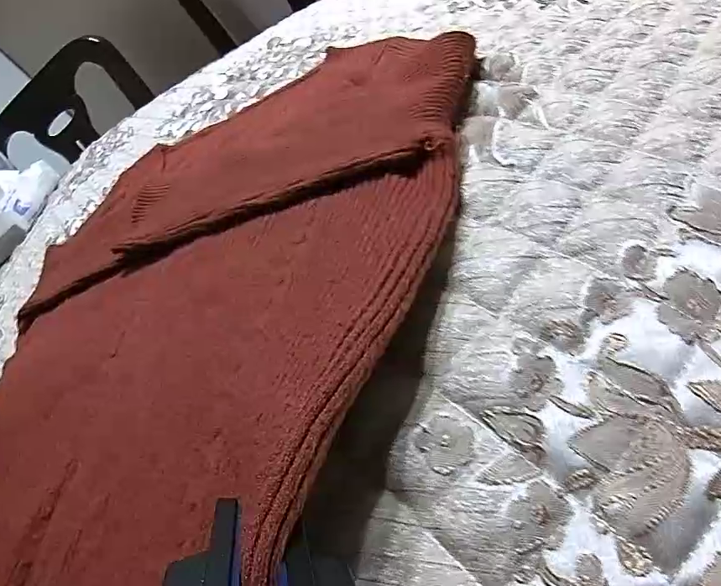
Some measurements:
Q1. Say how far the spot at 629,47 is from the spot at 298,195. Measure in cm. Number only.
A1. 19.1

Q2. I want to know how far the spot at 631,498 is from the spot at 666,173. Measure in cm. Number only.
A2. 11.6

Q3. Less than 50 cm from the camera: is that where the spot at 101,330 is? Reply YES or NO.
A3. YES

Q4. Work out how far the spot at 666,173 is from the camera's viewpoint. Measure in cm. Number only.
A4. 16.0

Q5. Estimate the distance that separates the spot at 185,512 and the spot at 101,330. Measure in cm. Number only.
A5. 16.2

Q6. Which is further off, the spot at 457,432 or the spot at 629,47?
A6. spot at 629,47

